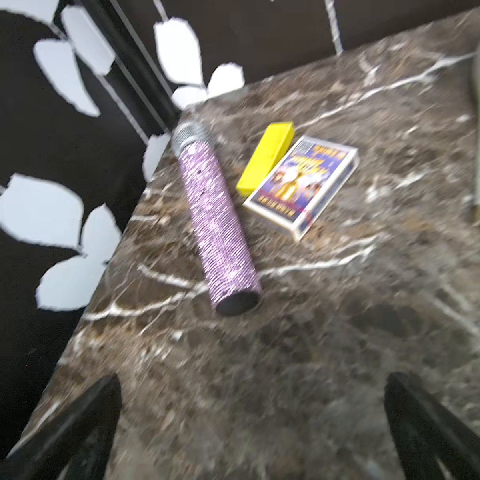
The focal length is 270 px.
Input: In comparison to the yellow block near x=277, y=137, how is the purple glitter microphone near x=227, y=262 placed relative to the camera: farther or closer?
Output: Closer
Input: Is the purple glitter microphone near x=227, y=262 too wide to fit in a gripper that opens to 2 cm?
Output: Yep
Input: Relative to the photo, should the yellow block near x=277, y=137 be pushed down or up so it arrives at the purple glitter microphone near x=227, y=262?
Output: Down
